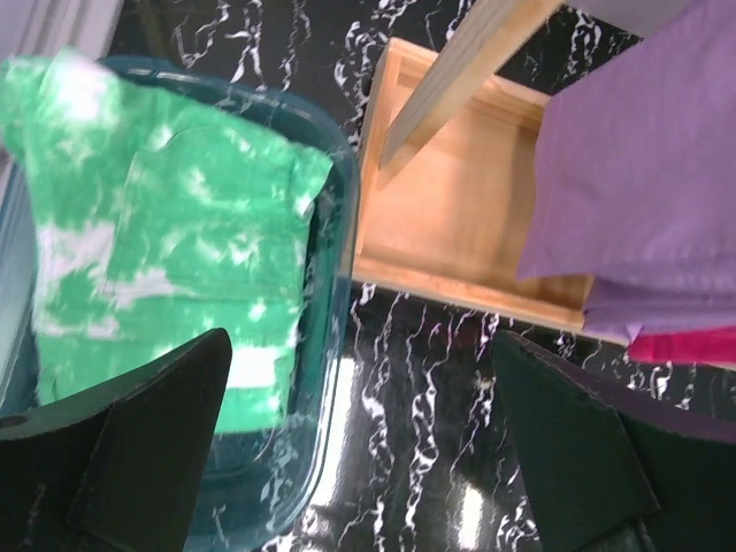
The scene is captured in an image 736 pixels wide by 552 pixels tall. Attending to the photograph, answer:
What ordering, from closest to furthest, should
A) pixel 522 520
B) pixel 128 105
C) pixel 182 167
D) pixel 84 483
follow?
pixel 84 483
pixel 128 105
pixel 182 167
pixel 522 520

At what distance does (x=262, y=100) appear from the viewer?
14.49 inches

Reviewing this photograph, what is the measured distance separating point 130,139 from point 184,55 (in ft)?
0.506

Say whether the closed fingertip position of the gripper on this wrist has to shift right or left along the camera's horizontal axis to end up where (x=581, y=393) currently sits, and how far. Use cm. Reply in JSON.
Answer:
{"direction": "right", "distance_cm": 4.5}

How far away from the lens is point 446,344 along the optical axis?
0.477 meters

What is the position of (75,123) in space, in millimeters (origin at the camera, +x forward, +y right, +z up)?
(303, -201, 107)

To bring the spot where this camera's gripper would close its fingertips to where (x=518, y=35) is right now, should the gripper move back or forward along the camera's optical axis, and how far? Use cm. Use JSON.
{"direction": "forward", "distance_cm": 7.0}

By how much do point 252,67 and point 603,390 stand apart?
463mm

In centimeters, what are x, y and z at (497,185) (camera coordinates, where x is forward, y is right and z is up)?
(50.4, 14.4, 10.6)

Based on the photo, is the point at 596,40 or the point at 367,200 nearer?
the point at 367,200

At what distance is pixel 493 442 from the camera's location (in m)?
0.480

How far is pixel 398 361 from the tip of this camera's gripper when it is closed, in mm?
320

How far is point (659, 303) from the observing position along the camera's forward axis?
31.4 cm

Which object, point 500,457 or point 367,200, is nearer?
point 367,200

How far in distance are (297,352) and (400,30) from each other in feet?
1.227

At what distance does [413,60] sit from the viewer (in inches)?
17.45

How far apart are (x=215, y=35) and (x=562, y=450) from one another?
0.490m

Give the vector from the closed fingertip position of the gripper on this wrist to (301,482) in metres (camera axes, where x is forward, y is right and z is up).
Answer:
(0.197, -0.051, -0.138)

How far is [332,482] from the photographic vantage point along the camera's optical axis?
432mm

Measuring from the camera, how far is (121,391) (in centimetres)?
9.0

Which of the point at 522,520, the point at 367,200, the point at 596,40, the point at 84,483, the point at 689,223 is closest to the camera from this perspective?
the point at 84,483

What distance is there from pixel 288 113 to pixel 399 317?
225 mm

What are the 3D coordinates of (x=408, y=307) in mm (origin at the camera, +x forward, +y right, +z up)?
(471, 41, -29)

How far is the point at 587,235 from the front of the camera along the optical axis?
1.129 ft

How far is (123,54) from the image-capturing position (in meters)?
0.421

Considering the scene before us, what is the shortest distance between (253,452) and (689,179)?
0.404m

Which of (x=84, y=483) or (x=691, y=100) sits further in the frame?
(x=691, y=100)
